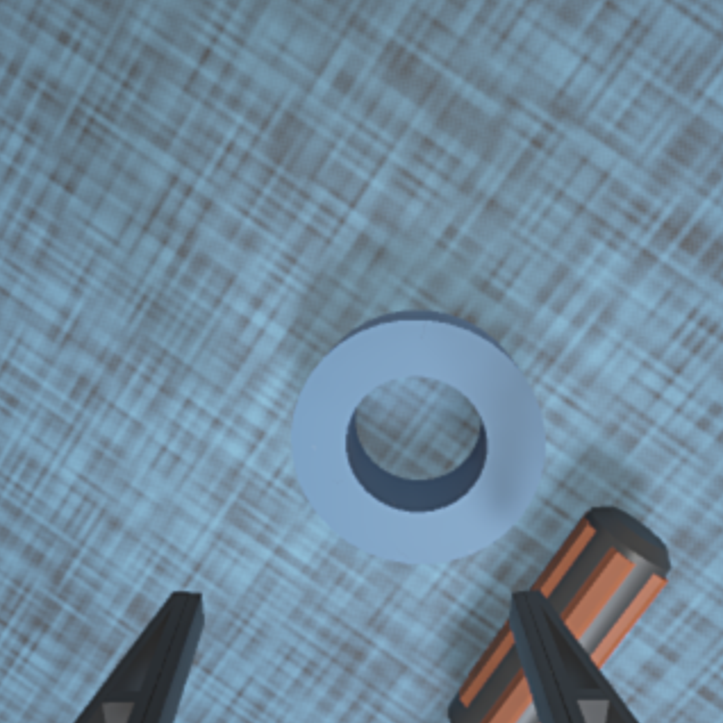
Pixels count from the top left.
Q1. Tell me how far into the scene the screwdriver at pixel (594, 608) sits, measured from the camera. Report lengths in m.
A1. ~0.137 m.

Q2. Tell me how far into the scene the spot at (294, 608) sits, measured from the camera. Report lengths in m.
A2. ~0.170 m.

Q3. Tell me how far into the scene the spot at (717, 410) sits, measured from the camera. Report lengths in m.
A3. ~0.147 m.

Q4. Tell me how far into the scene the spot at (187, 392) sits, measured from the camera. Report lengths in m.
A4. ~0.161 m.

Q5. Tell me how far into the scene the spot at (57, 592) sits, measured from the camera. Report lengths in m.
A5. ~0.178 m.

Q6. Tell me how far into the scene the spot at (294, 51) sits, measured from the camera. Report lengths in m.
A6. ~0.140 m.

